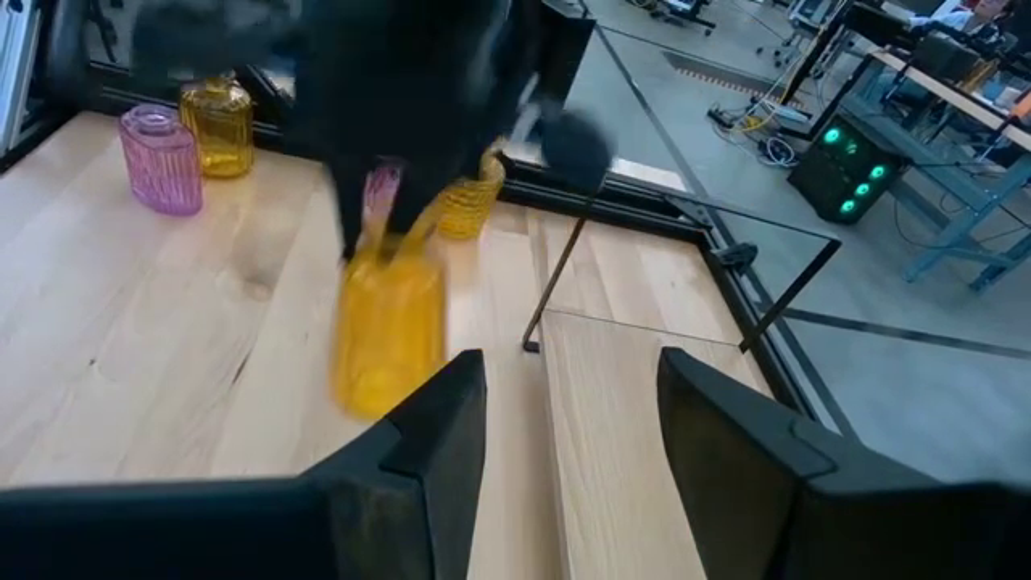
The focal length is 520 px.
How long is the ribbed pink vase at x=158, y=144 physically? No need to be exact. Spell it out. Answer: Nine centimetres
